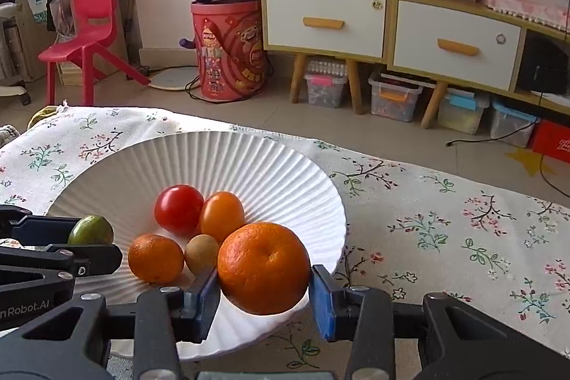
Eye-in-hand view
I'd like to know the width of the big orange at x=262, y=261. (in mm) 34 mm or so.
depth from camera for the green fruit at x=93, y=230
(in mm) Approximately 194 mm.
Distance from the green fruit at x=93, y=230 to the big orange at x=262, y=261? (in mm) Roughly 120 mm in a straight line.
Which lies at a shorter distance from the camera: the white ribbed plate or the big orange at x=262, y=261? Pretty sure it's the big orange.
